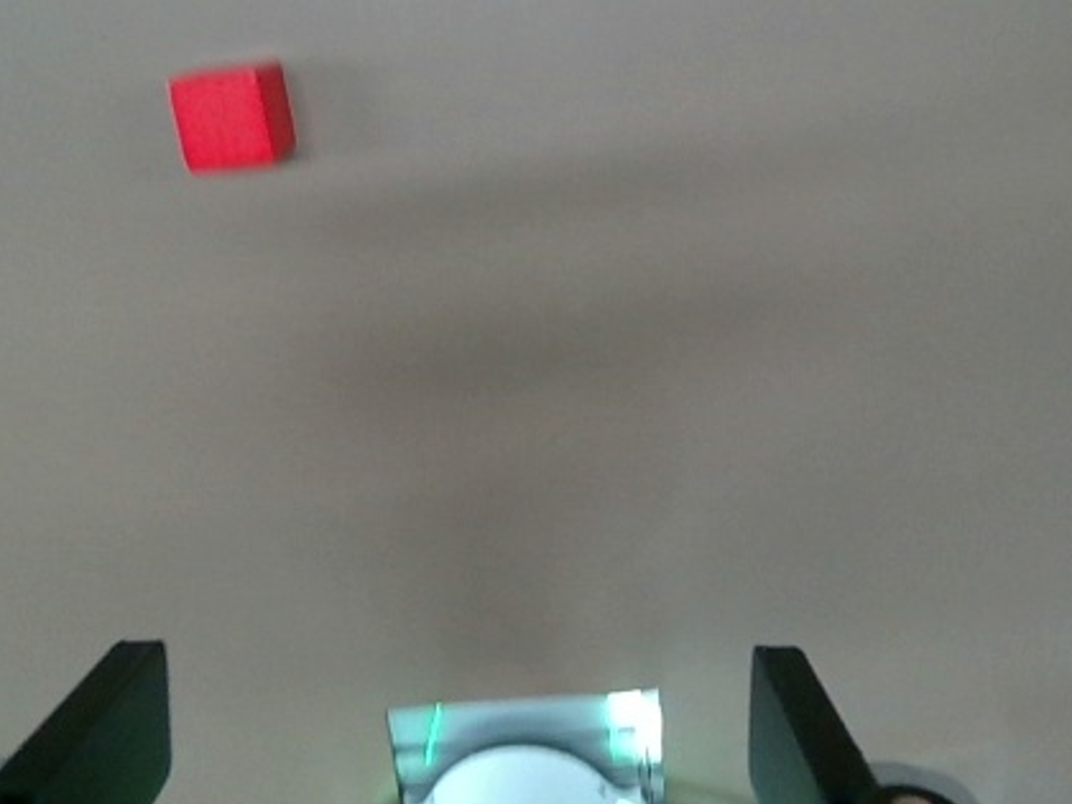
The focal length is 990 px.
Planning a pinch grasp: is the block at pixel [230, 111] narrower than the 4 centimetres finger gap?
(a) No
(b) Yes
a
